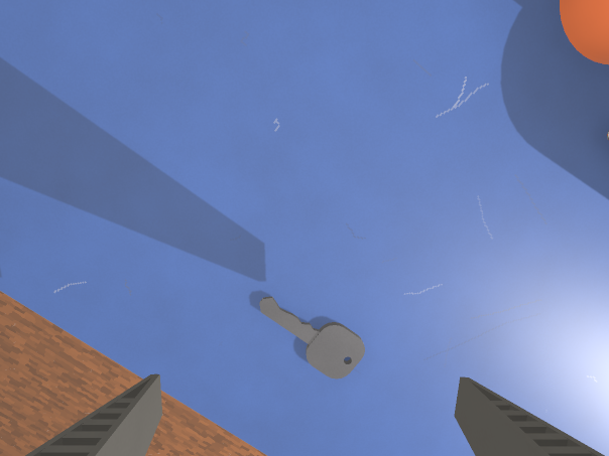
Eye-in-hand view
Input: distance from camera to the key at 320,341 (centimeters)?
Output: 14.7cm
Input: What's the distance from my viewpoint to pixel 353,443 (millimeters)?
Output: 162mm
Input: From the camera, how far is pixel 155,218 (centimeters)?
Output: 13.6cm
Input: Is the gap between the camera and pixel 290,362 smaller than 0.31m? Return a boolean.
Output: True
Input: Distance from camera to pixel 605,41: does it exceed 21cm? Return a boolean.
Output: False
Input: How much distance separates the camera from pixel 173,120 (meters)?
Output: 0.129m
